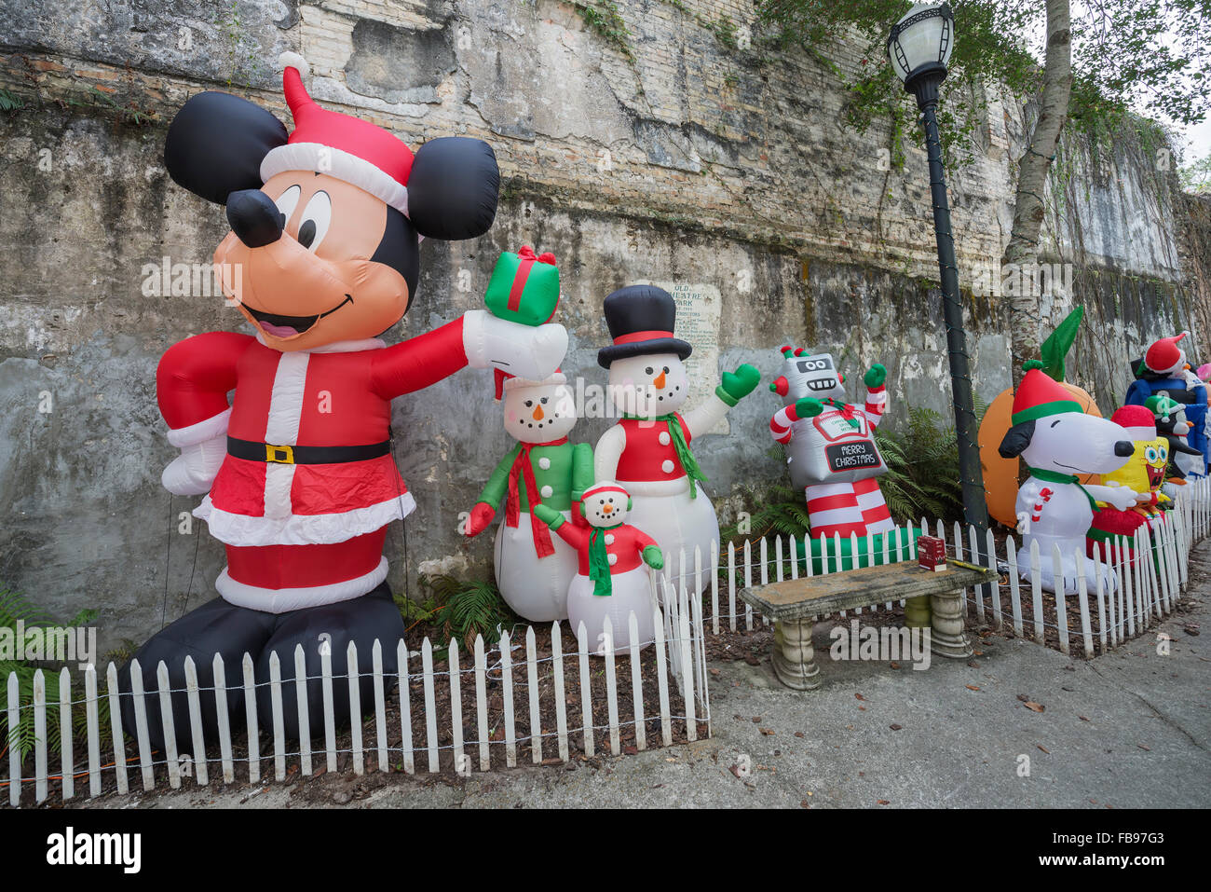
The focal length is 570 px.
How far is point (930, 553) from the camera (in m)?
3.836
